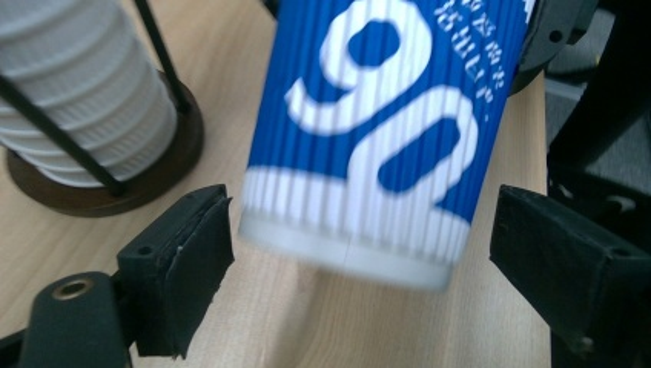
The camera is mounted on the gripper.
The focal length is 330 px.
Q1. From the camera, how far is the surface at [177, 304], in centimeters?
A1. Maybe 6.6 cm.

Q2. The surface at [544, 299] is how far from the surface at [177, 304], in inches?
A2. I'd say 3.2 in.

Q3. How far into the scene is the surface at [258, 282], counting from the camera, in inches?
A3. 6.8 in or so.

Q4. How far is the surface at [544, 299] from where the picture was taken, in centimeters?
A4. It's 7.6 cm away.

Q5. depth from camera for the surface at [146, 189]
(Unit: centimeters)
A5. Somewhere near 18.3 cm.

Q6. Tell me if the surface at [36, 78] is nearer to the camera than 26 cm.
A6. Yes.

